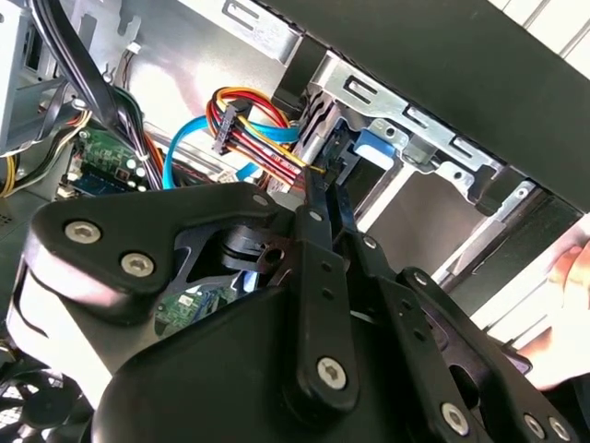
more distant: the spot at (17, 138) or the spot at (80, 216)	spot at (17, 138)
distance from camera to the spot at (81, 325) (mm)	65
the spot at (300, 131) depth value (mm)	199
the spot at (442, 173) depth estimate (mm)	156
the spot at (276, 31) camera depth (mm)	120
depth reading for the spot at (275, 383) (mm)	65
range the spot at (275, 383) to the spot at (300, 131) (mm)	155
